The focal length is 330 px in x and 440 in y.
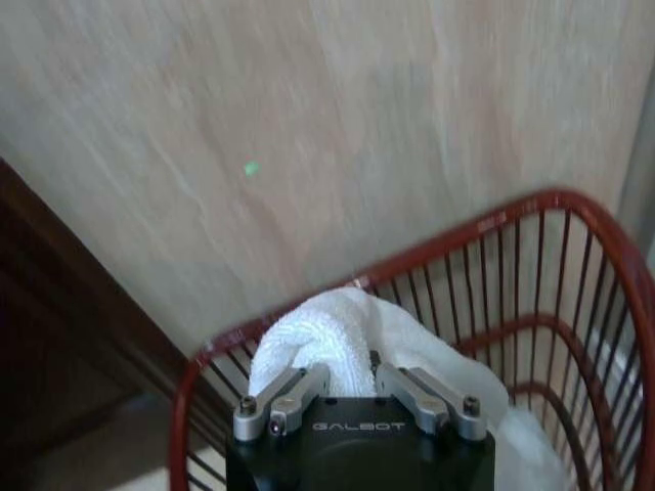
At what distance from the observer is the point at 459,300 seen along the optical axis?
13.43 inches

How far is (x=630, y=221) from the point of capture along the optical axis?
0.312m

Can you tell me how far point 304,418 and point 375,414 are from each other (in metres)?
0.028

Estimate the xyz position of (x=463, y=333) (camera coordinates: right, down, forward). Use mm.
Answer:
(145, 70, 367)

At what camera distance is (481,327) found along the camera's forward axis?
362mm

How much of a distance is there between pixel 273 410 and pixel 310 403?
2.0 centimetres

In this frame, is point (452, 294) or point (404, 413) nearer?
point (404, 413)

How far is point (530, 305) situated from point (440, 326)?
0.090 m

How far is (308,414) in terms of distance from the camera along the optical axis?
5.11 inches

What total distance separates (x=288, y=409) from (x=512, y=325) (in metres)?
0.312

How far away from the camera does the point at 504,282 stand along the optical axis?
1.068 feet

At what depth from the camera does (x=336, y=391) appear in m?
0.157

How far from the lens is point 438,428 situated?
11.9 cm

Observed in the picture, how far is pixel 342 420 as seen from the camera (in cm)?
12.7

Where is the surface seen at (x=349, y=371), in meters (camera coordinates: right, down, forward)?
(0.009, 0.043, 0.158)

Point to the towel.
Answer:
(325, 333)
